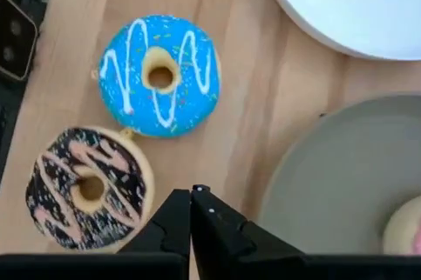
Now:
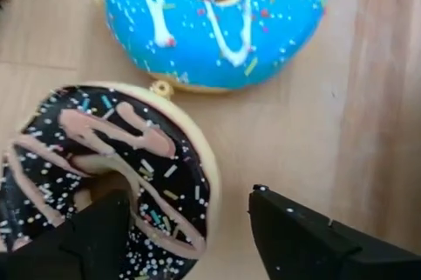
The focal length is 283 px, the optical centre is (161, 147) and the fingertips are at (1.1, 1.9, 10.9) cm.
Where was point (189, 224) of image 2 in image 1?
[132, 207]
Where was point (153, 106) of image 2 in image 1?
[119, 143]
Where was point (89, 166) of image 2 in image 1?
[81, 172]
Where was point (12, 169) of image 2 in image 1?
[39, 169]
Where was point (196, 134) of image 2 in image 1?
[141, 159]
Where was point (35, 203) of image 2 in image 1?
[49, 188]
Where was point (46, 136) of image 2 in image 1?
[60, 154]
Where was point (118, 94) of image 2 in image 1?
[101, 135]
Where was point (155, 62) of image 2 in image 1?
[123, 120]
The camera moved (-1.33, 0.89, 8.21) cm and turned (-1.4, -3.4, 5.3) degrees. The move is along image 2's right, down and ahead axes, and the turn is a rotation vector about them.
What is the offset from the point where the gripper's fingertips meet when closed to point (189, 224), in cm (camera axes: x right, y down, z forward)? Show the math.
In image 1: (132, 207)
Lens distortion: small
Corrected for the turn = (132, 207) rotated by (1.4, 3.4, -5.3) degrees = (154, 201)
Shift in x = 154 - 189 = -35 px
Pixels from centre = 154 - 161 = -7 px
Depth = (focal length * move right - pixels from centre * move ahead) / shift = (283 * (-1.33) - (-7) * 8.21) / (-35) = (-376.39 - (-57.47)) / (-35) = -318.92 / (-35) = 9.1 cm
Right of the camera = (x - centre x) * depth / focal length = (189 - 161) * 9.1 / 283 = 0.9 cm
Down from the camera = (y - centre y) * depth / focal length = (224 - 147) * 9.1 / 283 = 2.5 cm
Offset = (right, down, depth) - fingertips = (0.9, 2.5, 9.1) - (1.1, 1.9, 10.9) = (-0.2, 0.6, -1.8) cm
Would the fingertips close on that exact spot? yes
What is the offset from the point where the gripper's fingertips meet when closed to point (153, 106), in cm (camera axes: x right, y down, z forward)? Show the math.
In image 1: (119, 143)
Lens distortion: small
Corrected for the turn = (119, 143) rotated by (1.4, 3.4, -5.3) degrees = (135, 139)
Shift in y = 139 - 106 = 33 px
Pixels from centre = 139 - 147 = -8 px
Depth = (focal length * move down - pixels from centre * move ahead) / shift = (283 * 0.89 - (-8) * 8.21) / 33 = (251.87 - (-65.68)) / 33 = 317.55 / 33 = 9.6 cm
Right of the camera = (x - centre x) * depth / focal length = (153 - 161) * 9.6 / 283 = -0.3 cm
Down from the camera = (y - centre y) * depth / focal length = (106 - 147) * 9.6 / 283 = -1.4 cm
Offset = (right, down, depth) - fingertips = (-0.3, -1.4, 9.6) - (1.1, 1.9, 10.9) = (-1.4, -3.3, -1.3) cm
Would the fingertips close on that exact spot? no
